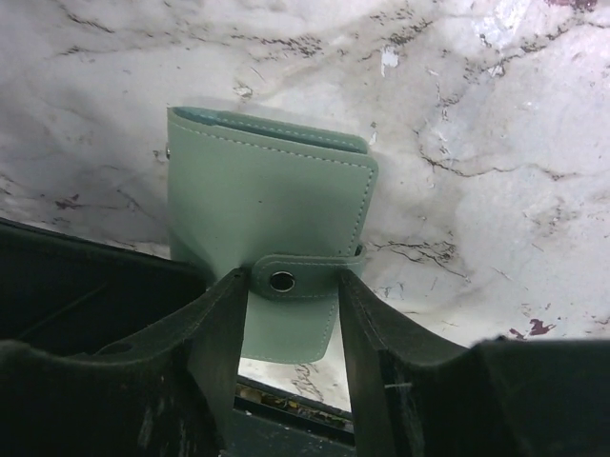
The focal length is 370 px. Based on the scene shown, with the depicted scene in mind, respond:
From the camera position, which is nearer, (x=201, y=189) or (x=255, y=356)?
(x=201, y=189)

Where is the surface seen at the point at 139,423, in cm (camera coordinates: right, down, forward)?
(-2.6, 3.0, 5.8)

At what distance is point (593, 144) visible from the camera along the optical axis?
127 mm

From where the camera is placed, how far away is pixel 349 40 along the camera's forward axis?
0.406ft

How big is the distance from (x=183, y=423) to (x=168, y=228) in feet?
0.332

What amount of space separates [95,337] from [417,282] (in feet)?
0.414

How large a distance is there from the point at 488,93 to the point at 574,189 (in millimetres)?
49

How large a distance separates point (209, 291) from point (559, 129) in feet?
0.428

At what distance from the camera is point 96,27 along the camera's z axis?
0.134 metres

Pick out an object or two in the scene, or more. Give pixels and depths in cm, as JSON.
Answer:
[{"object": "strap", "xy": [310, 262], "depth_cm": 14.3}, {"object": "holder", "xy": [267, 210], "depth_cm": 13.5}]

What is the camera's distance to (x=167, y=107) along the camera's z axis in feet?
0.472

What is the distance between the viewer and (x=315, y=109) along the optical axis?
13.6cm

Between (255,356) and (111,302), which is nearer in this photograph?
(111,302)

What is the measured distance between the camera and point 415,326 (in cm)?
9.0

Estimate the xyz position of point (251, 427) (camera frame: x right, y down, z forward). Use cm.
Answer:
(-3.6, 12.4, 23.4)

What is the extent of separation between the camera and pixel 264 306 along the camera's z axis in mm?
154

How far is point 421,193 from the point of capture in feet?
0.475

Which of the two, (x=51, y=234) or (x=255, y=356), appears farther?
(x=255, y=356)
